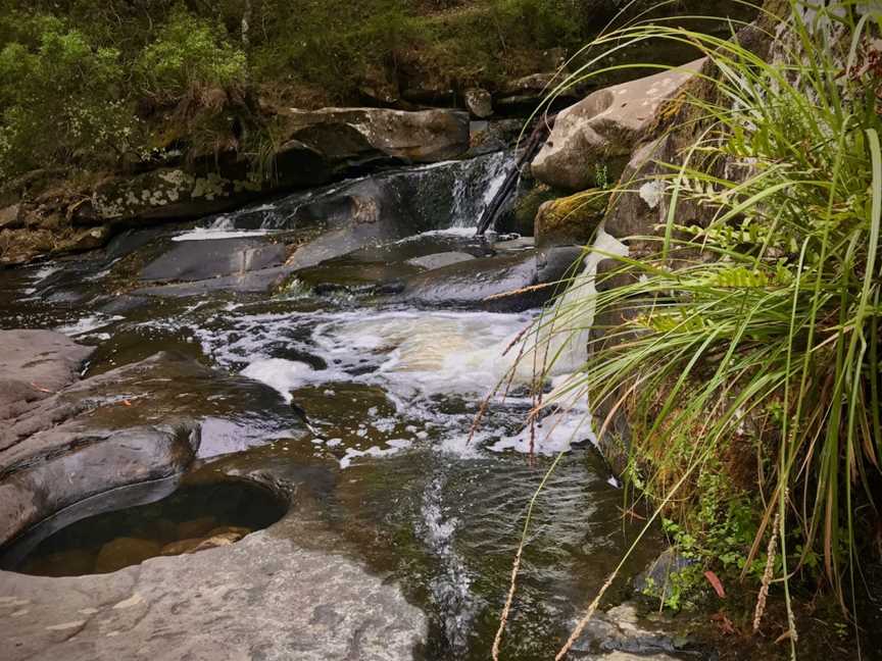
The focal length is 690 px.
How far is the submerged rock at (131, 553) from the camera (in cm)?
307.8
